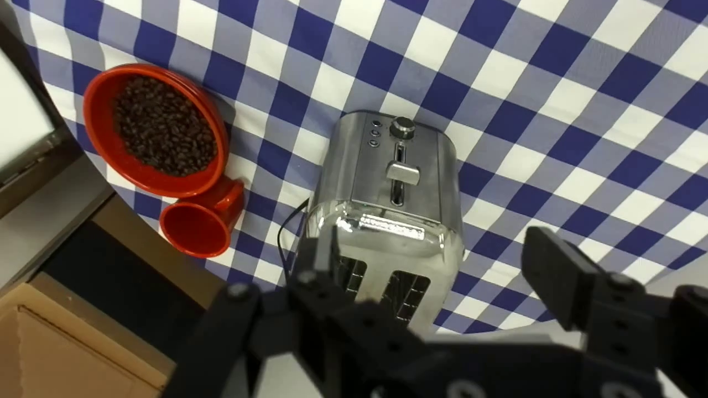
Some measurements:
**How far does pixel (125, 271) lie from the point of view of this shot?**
Estimated at 87.2cm.

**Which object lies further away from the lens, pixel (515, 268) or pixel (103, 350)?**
The farther one is pixel (103, 350).

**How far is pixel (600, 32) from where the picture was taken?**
38.8cm, roughly.

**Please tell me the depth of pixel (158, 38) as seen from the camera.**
Maybe 44.7cm.

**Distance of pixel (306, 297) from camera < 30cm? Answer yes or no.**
yes

